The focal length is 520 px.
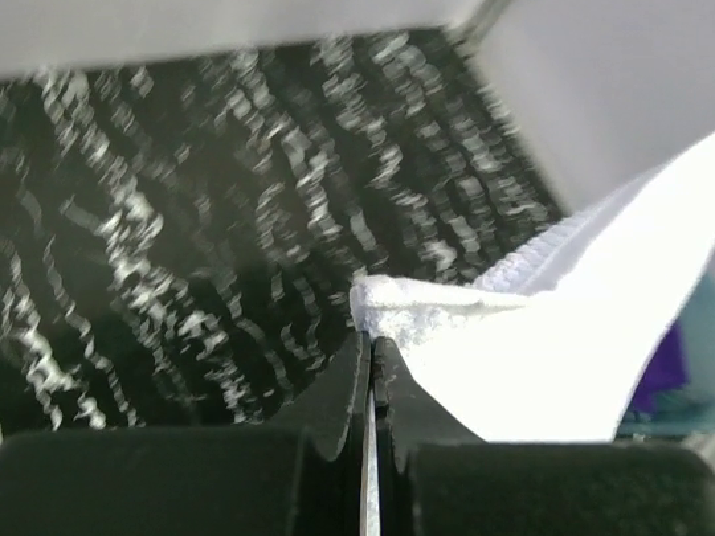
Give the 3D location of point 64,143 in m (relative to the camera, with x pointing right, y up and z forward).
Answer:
(-0.300, 0.127, 0.543)

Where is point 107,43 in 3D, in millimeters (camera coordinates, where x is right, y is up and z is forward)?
(-270, 244, 575)

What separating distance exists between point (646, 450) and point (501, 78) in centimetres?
95.7

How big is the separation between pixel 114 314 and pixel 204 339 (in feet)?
0.280

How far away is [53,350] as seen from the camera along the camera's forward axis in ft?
1.519

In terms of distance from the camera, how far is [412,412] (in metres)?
0.089

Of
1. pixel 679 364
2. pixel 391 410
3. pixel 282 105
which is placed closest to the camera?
pixel 391 410

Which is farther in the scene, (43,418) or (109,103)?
(109,103)

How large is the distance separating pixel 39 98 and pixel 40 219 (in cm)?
14.1

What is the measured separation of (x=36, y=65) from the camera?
556 mm

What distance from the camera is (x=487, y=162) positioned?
0.772 meters

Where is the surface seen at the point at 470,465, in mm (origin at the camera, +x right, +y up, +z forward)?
(7, -13, 33)

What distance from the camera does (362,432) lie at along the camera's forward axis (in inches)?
3.30

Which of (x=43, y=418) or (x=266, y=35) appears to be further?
(x=266, y=35)

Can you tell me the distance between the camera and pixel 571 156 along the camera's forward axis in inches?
32.95

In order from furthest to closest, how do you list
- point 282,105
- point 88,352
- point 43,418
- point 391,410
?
point 282,105, point 88,352, point 43,418, point 391,410

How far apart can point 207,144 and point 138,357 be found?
257mm

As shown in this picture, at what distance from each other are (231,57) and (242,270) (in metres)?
0.294

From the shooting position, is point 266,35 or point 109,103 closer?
point 109,103

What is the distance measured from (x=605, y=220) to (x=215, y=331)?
399mm

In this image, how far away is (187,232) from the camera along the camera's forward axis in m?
0.553

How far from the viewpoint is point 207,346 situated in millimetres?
513

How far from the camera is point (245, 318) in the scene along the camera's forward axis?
539 mm
